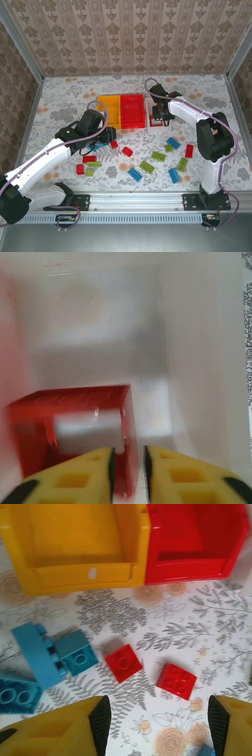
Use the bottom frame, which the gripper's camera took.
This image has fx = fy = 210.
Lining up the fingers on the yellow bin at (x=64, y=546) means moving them 11 cm to the left and 6 cm up.
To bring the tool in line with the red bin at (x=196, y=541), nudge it right.
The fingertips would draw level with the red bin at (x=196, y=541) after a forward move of 25 cm.
